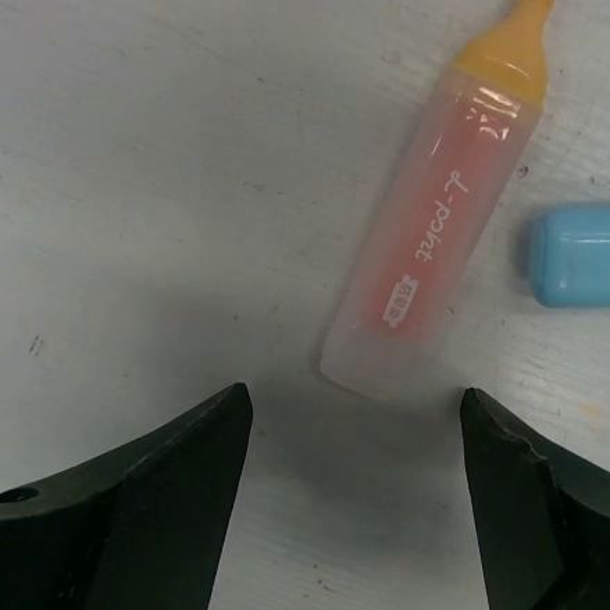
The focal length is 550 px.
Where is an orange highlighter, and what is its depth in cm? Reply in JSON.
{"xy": [484, 110], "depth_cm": 11.6}
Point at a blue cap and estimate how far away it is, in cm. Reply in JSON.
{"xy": [598, 256], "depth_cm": 12.0}
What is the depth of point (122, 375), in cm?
15.2
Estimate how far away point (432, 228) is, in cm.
12.3
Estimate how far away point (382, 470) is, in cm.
15.9
